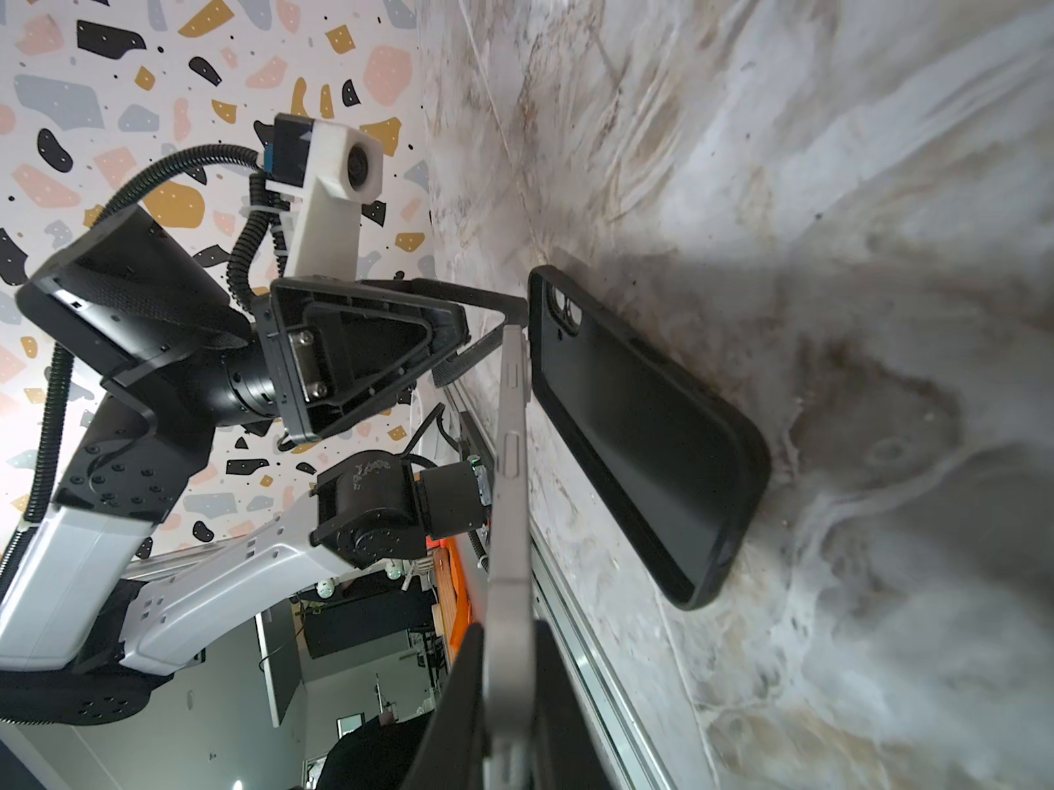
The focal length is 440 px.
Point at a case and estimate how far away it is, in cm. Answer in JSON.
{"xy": [643, 432], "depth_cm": 16.5}
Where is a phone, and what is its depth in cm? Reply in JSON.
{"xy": [510, 445], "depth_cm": 10.9}
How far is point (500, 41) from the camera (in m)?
0.257
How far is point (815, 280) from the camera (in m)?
0.101
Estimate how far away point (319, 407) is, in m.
0.193
